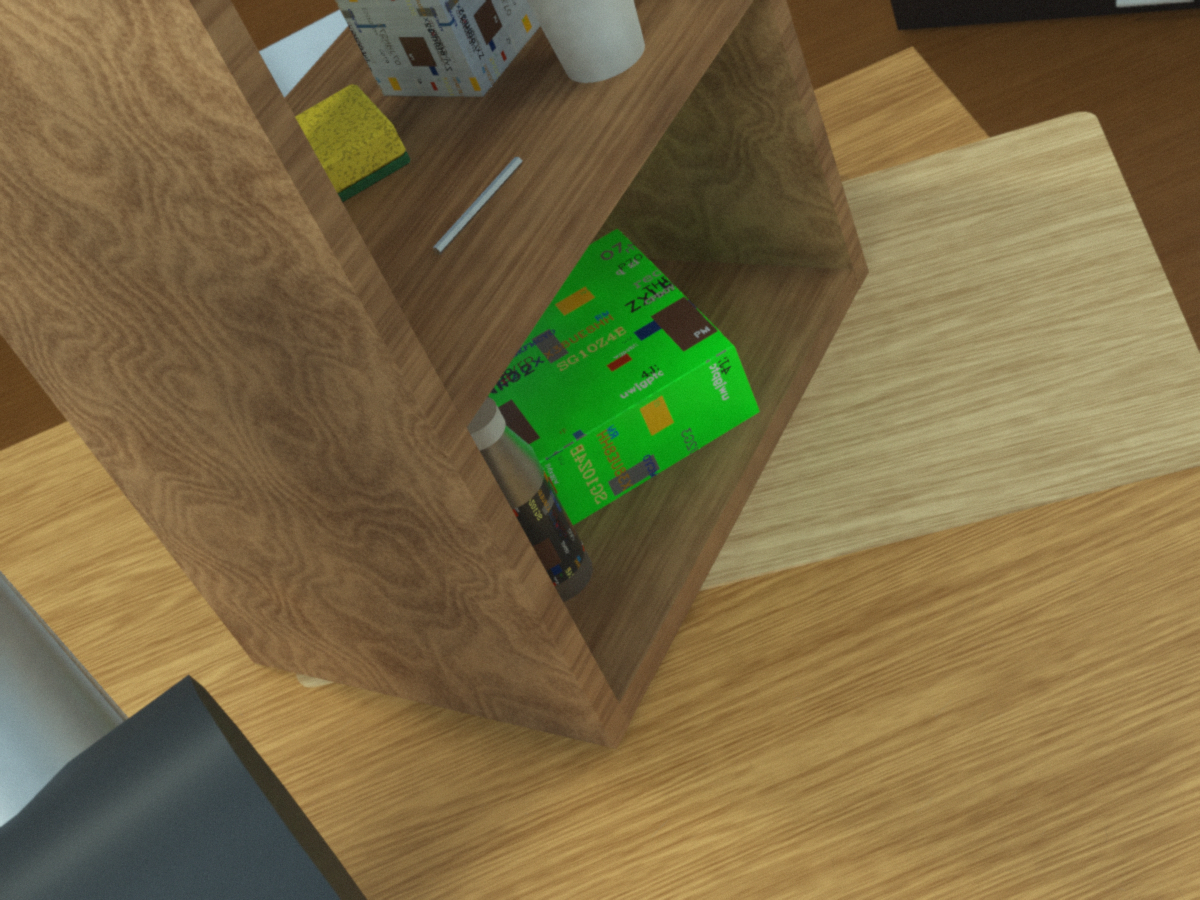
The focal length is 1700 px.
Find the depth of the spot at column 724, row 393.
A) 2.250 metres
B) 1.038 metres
B) 1.038 metres
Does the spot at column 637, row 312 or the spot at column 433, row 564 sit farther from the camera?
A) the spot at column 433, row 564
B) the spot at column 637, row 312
B) the spot at column 637, row 312
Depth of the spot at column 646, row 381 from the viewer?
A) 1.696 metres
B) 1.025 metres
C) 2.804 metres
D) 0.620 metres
B) 1.025 metres
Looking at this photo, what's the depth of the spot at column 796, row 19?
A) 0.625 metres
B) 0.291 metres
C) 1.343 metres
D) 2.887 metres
D) 2.887 metres
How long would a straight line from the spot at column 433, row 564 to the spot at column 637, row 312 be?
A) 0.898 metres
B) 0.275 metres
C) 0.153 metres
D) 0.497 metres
B) 0.275 metres
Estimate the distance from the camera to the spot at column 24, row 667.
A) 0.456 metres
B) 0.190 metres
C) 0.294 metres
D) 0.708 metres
A) 0.456 metres
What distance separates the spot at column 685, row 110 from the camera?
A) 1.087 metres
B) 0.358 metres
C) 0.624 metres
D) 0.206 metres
A) 1.087 metres
